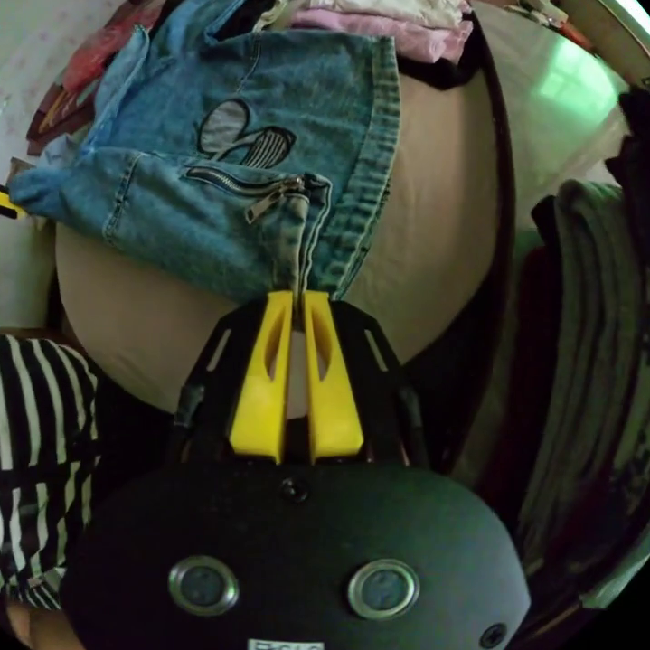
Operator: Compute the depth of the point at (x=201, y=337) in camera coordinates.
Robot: 292 millimetres
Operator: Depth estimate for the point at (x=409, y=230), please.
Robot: 268 millimetres
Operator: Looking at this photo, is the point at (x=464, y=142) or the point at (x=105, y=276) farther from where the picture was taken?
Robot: the point at (x=105, y=276)
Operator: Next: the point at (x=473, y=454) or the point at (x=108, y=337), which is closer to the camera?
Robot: the point at (x=473, y=454)
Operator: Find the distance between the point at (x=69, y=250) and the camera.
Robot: 309 millimetres
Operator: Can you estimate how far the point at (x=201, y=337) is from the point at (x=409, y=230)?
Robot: 279 millimetres
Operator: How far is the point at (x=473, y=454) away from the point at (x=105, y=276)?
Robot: 554 millimetres
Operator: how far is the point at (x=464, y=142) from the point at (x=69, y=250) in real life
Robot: 680 millimetres
